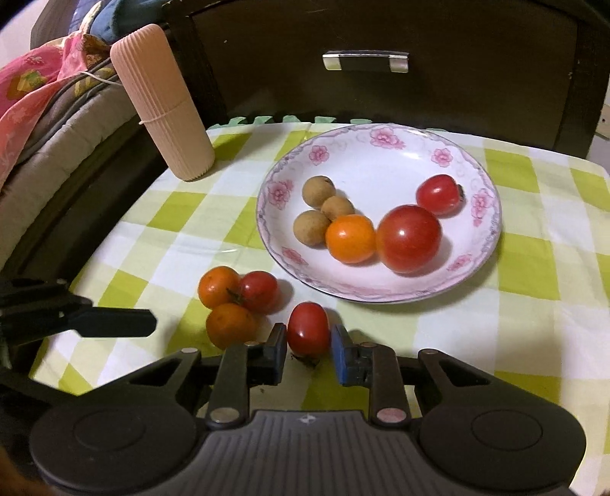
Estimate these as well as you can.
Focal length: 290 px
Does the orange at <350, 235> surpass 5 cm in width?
nope

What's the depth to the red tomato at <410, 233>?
15.5 cm

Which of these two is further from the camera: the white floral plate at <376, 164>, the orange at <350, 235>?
the white floral plate

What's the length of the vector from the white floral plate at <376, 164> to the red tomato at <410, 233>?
11.5 cm

